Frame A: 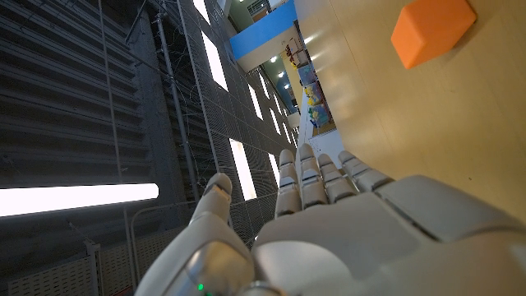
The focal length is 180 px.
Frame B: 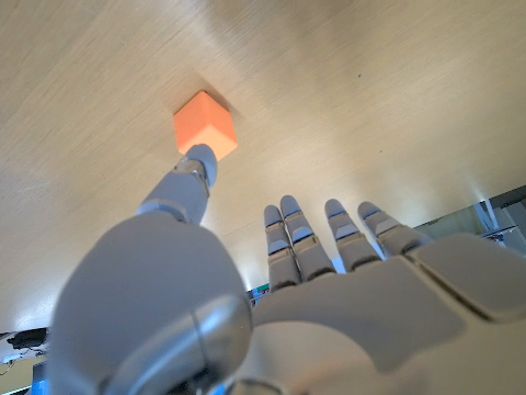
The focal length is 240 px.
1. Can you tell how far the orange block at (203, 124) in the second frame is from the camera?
Roughly 0.2 meters
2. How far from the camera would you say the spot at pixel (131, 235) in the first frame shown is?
Roughly 1.6 meters
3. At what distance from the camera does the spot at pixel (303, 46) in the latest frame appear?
Roughly 0.2 meters
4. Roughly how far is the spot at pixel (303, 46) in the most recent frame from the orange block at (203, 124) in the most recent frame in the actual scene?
Roughly 0.1 meters
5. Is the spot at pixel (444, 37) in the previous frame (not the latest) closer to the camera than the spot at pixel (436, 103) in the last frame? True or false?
True
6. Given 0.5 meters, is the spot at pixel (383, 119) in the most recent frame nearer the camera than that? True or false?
True
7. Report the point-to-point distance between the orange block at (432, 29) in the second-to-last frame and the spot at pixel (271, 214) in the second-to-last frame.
Roughly 4.2 meters
